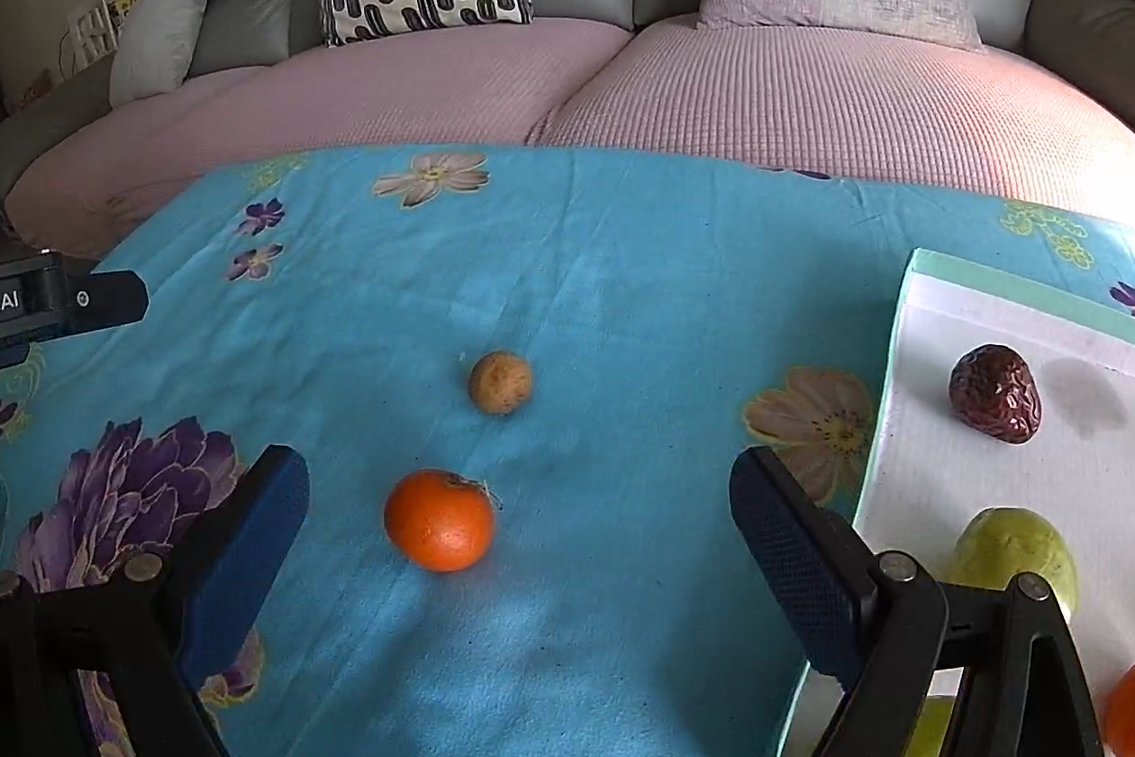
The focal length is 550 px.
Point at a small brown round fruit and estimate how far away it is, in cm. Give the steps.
Pixel: (501, 380)
Edge pixels: (467, 383), (533, 383)
Size in pixels = 533 − 467 = 66 px
Real size ≈ 2.6 cm
Distance from the camera = focal length × real size / size in pixels = 550 × 2.6 / 66 = 21.7 cm
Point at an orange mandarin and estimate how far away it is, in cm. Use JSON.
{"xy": [440, 520], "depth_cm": 15.7}
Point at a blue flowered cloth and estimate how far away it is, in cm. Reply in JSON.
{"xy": [609, 311], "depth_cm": 25.7}
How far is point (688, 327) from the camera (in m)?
0.24
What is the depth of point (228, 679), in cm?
13.8
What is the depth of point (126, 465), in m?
0.22
